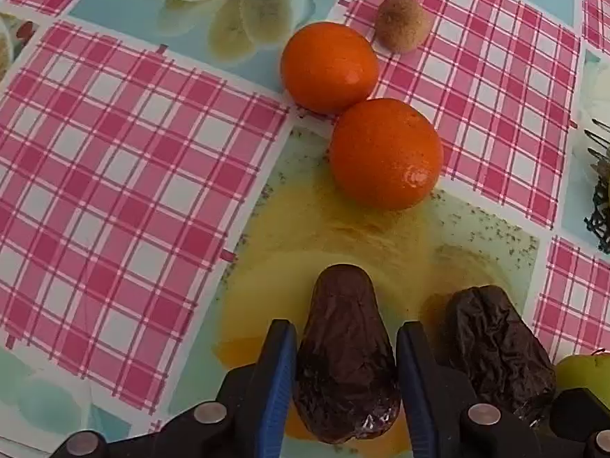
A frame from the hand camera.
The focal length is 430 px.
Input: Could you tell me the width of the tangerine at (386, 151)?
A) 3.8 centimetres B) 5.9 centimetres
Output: A)
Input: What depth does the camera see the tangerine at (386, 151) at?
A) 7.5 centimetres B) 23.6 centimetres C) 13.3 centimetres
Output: C)
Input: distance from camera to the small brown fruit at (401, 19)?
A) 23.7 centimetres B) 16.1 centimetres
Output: B)
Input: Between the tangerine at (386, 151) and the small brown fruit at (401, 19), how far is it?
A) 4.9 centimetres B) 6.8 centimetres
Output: B)
